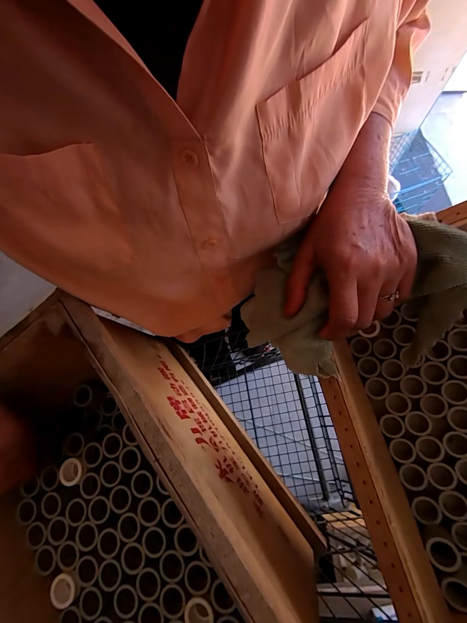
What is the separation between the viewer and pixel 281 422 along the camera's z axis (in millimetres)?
800

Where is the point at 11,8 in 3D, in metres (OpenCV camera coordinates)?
(-0.087, -0.118, 0.108)

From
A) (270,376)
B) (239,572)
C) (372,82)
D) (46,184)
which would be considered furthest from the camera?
(270,376)

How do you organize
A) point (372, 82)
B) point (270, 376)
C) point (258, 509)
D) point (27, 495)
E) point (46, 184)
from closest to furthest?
1. point (46, 184)
2. point (372, 82)
3. point (258, 509)
4. point (27, 495)
5. point (270, 376)

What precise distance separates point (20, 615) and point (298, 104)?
581 mm

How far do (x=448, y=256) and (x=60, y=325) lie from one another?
0.349 m

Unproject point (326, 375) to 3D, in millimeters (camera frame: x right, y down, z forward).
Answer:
(83, 57, 248)

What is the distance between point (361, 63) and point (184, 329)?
0.282 m

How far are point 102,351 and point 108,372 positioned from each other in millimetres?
21

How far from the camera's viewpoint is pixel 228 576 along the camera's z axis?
0.619ft

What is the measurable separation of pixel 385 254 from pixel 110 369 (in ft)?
0.825

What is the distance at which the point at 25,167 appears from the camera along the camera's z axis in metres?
0.152

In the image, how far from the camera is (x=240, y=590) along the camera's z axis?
18.5 cm

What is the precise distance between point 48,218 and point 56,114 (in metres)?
0.065

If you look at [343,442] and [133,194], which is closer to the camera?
[133,194]

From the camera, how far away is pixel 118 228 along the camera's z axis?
0.656 ft

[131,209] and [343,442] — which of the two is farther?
[343,442]

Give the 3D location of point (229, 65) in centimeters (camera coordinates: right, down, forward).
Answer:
(-0.2, -12.3, 13.9)

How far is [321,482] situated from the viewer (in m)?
0.760

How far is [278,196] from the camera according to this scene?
0.712ft

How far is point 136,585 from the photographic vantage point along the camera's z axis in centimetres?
33.2

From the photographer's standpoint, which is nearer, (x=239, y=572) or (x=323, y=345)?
(x=239, y=572)

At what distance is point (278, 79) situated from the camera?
0.539 ft
